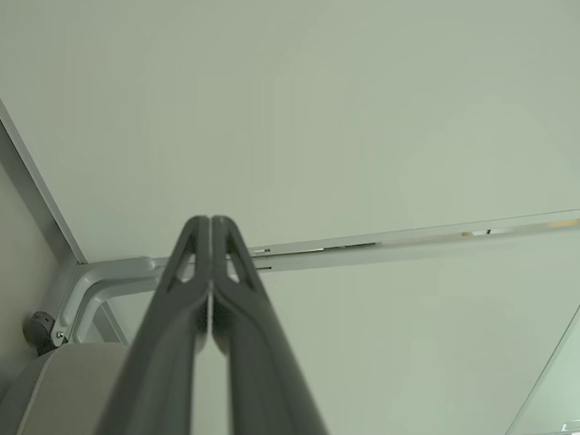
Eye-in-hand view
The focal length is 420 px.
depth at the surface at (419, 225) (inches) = 35.8
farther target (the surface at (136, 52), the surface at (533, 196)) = surface at (533, 196)
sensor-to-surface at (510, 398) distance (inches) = 55.0
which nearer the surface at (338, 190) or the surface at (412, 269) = surface at (338, 190)
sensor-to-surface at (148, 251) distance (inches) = 34.6
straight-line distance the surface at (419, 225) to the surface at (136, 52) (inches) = 25.1
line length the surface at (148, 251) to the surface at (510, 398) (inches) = 46.7
